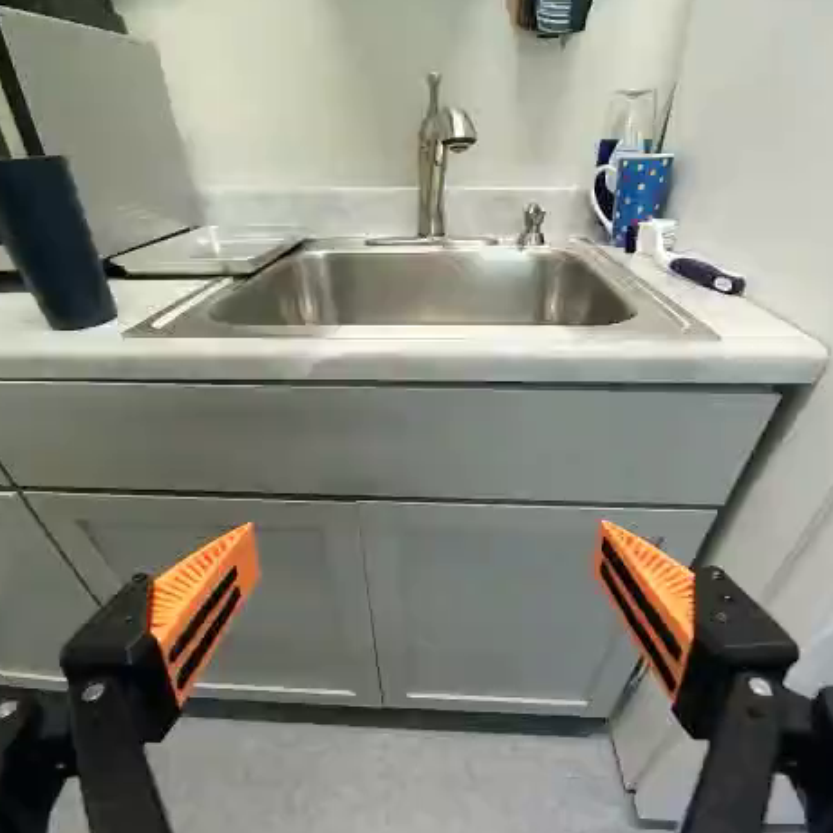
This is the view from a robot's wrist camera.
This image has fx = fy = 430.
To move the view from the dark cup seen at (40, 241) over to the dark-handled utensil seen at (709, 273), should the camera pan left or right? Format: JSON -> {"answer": "right"}
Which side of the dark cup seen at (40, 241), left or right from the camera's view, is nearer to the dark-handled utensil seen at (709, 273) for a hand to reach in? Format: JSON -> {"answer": "right"}
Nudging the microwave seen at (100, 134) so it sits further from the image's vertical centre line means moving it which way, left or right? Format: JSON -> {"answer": "left"}
